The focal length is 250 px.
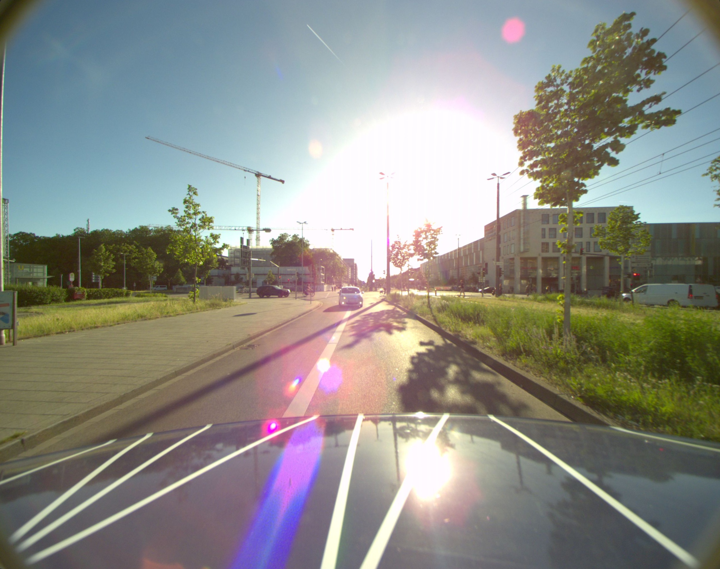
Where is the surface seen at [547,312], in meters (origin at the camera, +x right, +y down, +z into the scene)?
(9.05, 1.22, 12.34)

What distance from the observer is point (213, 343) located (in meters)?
7.18

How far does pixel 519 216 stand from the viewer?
63036 millimetres

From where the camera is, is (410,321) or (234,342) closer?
(234,342)

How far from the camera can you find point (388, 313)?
14.8 m

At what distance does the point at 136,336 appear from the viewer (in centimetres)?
784

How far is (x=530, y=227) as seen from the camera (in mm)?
62708

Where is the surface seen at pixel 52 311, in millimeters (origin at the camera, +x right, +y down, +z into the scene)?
(-19895, 1514, 16259)

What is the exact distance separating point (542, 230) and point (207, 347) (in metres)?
75.9

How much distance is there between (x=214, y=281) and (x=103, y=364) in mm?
84739

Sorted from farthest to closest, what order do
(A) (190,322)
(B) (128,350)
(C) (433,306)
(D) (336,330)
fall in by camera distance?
(C) (433,306) > (A) (190,322) > (D) (336,330) > (B) (128,350)

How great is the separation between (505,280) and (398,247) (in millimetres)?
57390

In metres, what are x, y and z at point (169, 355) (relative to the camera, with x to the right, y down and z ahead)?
(-4.45, 1.59, 5.88)

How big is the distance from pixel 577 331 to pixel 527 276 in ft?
238

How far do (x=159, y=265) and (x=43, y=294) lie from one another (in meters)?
12.9

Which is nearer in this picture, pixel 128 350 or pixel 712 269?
pixel 128 350

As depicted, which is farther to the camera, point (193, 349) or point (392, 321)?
point (392, 321)

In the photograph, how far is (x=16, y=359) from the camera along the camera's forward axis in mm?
5347

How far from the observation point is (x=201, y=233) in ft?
49.8

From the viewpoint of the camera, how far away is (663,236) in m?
63.1

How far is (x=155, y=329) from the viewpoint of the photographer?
8844mm

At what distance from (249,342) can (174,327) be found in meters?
4.11

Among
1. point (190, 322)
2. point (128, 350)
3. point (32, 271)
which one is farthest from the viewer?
point (32, 271)
